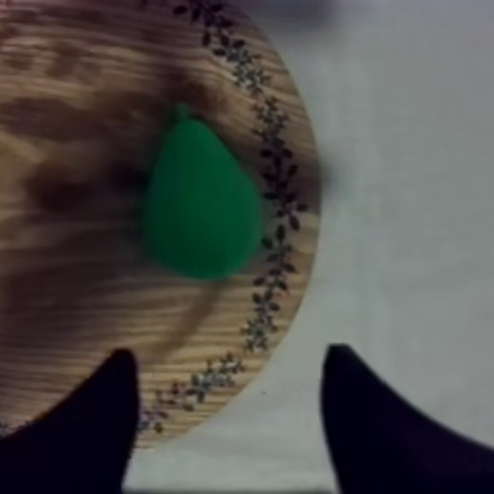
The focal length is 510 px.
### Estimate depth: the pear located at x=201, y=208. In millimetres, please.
Depth: 238 mm.

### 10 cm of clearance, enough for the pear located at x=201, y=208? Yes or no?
yes

